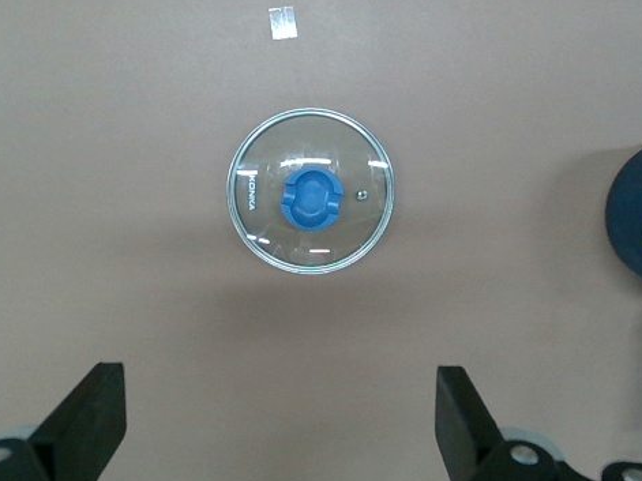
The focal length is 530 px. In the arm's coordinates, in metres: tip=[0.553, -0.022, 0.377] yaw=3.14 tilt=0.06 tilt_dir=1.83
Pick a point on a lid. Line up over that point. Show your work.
Lid: pixel (310, 177)
Spot straight below the gripper: (300, 186)
Offset right in the picture ≈ 0.009 m
Offset up in the picture ≈ 0.008 m
Picture right, in the arm's axes = (cos(yaw), sin(yaw)) = (cos(3.14), sin(3.14)) = (-1.000, 0.002)
Picture up, in the arm's axes = (-sin(yaw), cos(yaw)) = (-0.002, -1.000)
Move = offset right · picture right + offset up · picture up = 0.009 · (-1.000, 0.002) + 0.008 · (-0.002, -1.000) = (-0.009, -0.008) m
Goal = tip + move = (0.553, -0.022) + (-0.009, -0.008) = (0.544, -0.030) m
Length of the move = √((-0.009)² + (-0.008)²) = 0.012 m
Lined up to begin with (within 0.02 m)? 0.012 < 0.02, so yes
